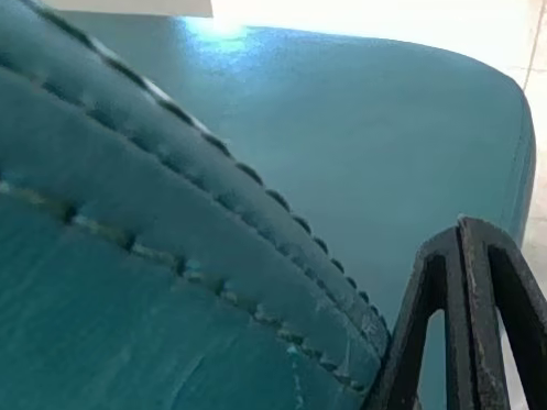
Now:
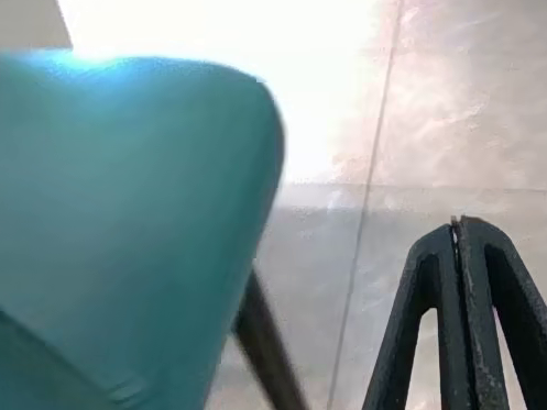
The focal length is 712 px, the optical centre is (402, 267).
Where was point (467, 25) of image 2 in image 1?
out of view
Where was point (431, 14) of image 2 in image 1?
out of view
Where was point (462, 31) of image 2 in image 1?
out of view
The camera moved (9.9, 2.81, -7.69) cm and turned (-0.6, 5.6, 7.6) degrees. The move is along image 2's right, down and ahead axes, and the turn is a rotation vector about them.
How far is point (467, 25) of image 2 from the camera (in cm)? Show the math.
Match in image 1: out of view, so can't triangulate
Estimated depth ≈ 195.4 cm
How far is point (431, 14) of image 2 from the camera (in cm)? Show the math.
Match in image 1: out of view, so can't triangulate
Estimated depth ≈ 200.9 cm
